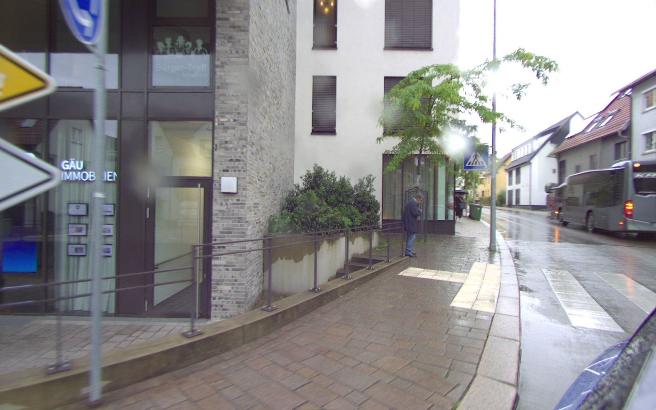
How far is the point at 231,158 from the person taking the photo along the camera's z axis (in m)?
6.10

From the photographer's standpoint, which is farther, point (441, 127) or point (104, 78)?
point (441, 127)

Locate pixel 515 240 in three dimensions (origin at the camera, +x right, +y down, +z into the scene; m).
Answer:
(7.29, 1.43, 12.90)

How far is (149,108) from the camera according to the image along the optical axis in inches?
246

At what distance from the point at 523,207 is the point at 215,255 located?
48822mm

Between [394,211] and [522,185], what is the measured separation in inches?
1556

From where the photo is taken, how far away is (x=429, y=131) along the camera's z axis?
1130 cm

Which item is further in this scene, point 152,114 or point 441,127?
point 441,127

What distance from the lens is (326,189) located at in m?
10.6

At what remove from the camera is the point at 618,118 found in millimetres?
25000

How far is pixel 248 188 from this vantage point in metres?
6.14

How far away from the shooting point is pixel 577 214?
1810cm

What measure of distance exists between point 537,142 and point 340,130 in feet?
125

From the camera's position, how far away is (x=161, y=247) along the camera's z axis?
6881mm

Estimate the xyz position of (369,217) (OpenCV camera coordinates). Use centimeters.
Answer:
(128, 43, 955)

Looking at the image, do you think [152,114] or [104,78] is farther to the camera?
[152,114]

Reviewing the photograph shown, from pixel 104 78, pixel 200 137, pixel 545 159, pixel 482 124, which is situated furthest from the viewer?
pixel 545 159

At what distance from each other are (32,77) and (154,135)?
463 centimetres

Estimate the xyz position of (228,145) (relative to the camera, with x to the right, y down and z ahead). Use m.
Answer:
(-1.68, -0.95, 5.98)

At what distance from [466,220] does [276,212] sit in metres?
15.4

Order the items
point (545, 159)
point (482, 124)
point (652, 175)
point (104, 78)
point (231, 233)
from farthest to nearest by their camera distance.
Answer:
point (545, 159) > point (652, 175) > point (482, 124) > point (231, 233) > point (104, 78)

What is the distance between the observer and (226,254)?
6.05 m

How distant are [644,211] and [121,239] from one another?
17.1 metres
